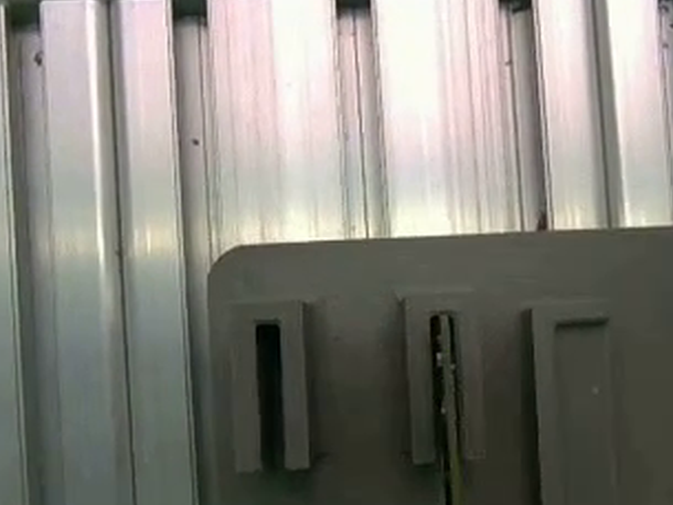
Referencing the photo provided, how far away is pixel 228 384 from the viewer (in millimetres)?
197

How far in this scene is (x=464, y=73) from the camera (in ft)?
0.71

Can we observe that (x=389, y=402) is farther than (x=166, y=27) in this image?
No

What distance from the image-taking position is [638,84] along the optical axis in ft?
0.70

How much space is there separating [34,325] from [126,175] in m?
0.04

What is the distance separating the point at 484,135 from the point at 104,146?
0.302 feet

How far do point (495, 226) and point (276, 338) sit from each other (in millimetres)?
62

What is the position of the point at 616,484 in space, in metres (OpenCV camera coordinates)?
(0.065, 0.053, 0.194)

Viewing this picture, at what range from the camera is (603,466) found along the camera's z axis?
0.613 ft

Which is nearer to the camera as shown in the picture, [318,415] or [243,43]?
[318,415]

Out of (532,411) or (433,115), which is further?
(433,115)

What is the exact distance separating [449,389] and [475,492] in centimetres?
3.7

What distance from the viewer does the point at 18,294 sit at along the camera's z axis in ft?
0.70

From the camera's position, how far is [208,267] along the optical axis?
0.705ft

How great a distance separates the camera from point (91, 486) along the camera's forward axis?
209 mm

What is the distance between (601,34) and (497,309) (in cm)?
7.5

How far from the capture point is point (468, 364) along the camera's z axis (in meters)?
0.18

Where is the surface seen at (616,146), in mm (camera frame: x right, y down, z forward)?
(69, -26, 212)

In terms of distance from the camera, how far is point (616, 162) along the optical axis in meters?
0.21

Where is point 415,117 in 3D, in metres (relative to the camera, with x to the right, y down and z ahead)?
(0.020, -0.033, 0.215)

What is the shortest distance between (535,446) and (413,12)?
0.357 feet
